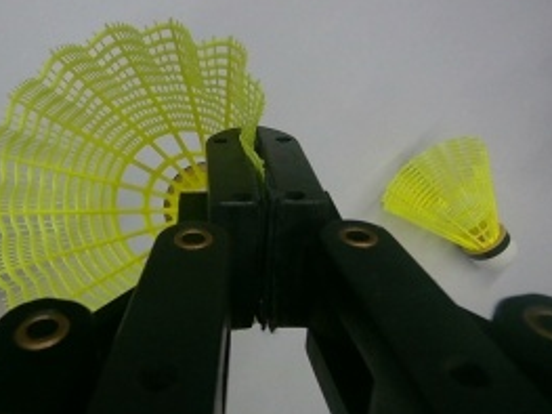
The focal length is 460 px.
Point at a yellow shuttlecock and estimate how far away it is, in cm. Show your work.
Pixel: (418, 194)
Endpoints: (441, 237), (488, 157)
Apparent size = √((488 − 441)² + (237 − 157)²) = 93 px
Physical size ≈ 5.3 cm
Depth = focal length × physical size ÷ apparent size = 460 × 5.3 ÷ 93 = 26.2 cm
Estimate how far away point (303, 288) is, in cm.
8.8
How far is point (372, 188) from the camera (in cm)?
29.5
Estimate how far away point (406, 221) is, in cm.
29.1
